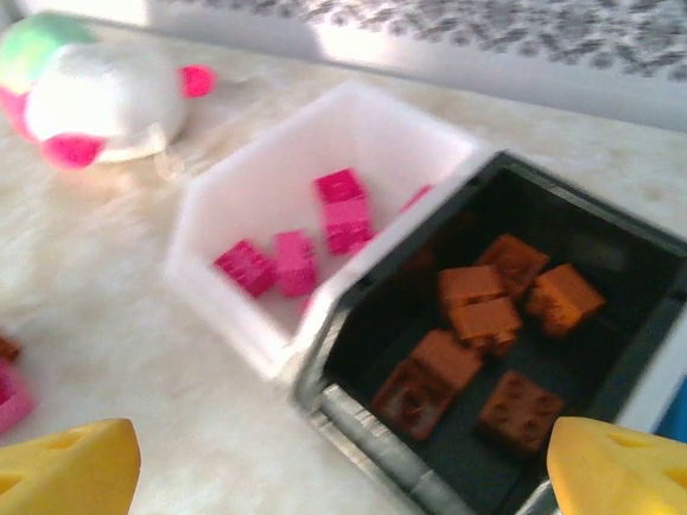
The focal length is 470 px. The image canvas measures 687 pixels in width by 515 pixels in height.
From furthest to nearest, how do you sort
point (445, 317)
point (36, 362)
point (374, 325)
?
1. point (36, 362)
2. point (445, 317)
3. point (374, 325)

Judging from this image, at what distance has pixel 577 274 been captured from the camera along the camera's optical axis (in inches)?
10.68

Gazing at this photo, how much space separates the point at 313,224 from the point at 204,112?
189 millimetres

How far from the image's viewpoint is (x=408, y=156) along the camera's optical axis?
0.322 m

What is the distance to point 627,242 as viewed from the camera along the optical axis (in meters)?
0.240

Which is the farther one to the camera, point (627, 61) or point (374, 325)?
point (627, 61)

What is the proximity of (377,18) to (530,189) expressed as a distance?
0.266 meters

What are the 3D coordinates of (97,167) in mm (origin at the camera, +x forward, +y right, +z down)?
(411, -217, -79)

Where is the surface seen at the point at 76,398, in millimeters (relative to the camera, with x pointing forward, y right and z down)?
(281, -163, 86)

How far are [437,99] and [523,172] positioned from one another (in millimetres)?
202

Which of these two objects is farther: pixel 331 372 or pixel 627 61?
pixel 627 61

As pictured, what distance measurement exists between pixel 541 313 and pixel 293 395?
156 mm

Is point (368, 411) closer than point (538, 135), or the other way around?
point (368, 411)

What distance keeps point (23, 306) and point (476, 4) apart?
0.425 metres

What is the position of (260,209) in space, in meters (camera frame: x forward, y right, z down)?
(0.317, -0.056, -0.032)

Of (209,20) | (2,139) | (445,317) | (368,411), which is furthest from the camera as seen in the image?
(209,20)

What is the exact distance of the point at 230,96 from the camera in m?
0.461

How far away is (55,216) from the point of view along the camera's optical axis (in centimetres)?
37.8

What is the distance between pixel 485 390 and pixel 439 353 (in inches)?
1.68

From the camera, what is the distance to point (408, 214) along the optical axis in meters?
0.251

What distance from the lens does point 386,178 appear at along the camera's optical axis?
0.354 metres

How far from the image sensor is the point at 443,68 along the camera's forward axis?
17.65 inches

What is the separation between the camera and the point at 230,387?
0.917ft
